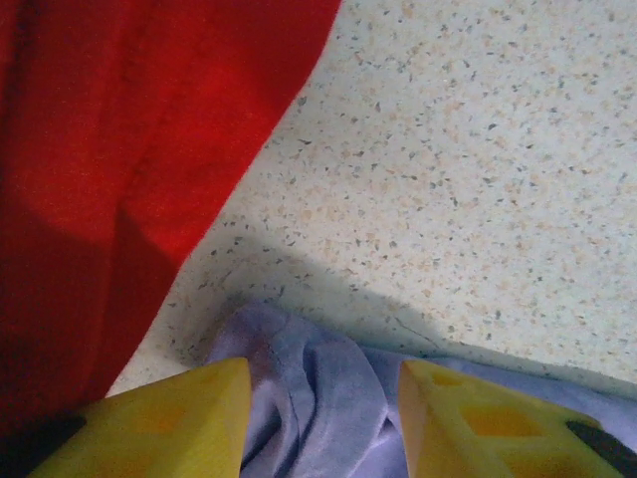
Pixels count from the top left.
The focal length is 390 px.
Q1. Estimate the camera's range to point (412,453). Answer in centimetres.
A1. It's about 8.1cm away.

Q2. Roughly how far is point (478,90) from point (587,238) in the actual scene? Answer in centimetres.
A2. My estimate is 9.9cm.

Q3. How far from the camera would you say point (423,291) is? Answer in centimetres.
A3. Maybe 18.0cm.

